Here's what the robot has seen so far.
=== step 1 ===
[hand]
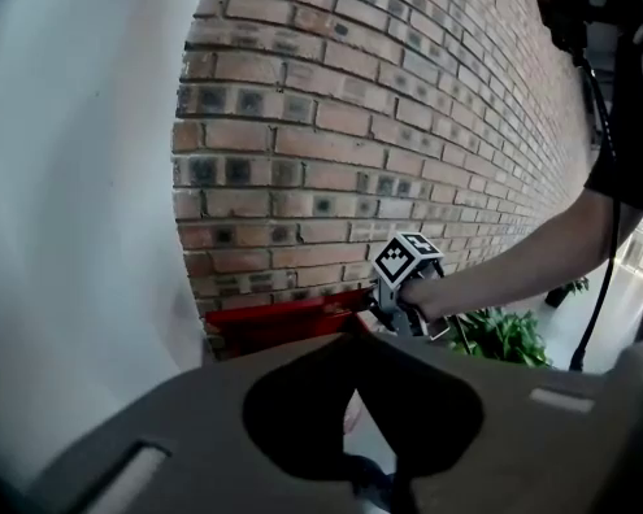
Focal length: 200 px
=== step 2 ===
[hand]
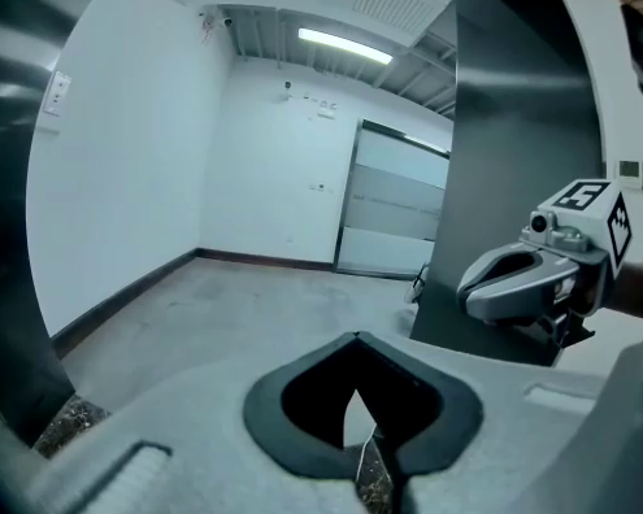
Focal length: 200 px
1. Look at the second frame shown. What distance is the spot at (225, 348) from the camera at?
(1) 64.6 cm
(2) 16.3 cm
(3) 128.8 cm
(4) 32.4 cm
3
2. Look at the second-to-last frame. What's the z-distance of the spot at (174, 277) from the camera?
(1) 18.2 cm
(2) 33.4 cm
2
